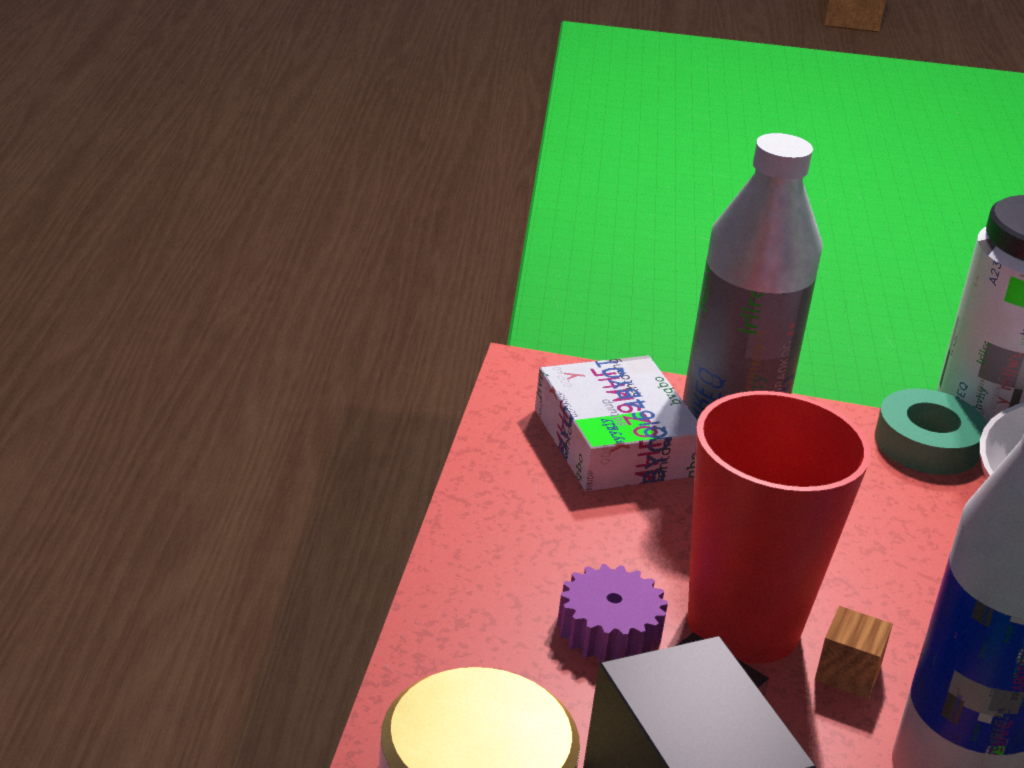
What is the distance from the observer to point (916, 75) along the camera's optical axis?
1494mm

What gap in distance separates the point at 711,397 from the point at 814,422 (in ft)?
0.478

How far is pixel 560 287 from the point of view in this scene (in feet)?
3.621

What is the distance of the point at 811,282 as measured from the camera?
0.901 meters

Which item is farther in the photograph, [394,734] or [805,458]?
[805,458]

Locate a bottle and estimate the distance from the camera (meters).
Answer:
(757, 281), 0.887 meters

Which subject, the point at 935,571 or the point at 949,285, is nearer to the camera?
the point at 935,571

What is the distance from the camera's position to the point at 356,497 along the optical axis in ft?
7.039

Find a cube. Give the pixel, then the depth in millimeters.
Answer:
(853, 651), 775 millimeters

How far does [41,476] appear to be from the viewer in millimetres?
2125

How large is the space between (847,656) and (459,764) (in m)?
0.208

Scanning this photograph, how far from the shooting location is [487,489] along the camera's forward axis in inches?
35.44

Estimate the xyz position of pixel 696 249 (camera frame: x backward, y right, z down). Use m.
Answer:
(-1.168, 0.131, -0.096)

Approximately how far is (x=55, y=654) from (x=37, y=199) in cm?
113.9

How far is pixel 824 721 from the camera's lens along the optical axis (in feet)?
2.524

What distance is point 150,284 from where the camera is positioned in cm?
256.1

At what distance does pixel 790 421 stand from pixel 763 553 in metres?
0.077

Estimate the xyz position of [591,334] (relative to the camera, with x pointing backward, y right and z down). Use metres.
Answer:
(-1.055, 0.051, -0.032)

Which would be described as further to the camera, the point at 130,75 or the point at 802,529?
the point at 130,75
